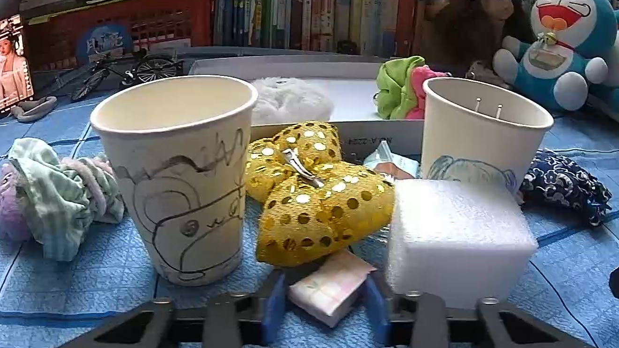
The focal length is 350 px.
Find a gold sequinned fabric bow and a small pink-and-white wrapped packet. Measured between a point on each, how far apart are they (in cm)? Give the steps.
Gold sequinned fabric bow: pixel (316, 207), depth ≈ 17.0 cm
Small pink-and-white wrapped packet: pixel (330, 289), depth ≈ 15.8 cm
Gap in the image plane ≈ 3.8 cm
Depth gap = 17.0 - 15.8 = 1.2 cm
Total distance = √(gap in the image plane² + depth gap²) = √(3.8² + 1.2²) = 4.0 cm
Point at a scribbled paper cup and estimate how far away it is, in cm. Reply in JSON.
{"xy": [180, 179], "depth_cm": 12.9}
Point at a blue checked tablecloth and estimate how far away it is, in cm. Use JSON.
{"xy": [72, 273], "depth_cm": 15.8}
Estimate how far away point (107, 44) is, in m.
0.454
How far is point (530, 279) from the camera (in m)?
0.184
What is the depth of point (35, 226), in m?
0.135
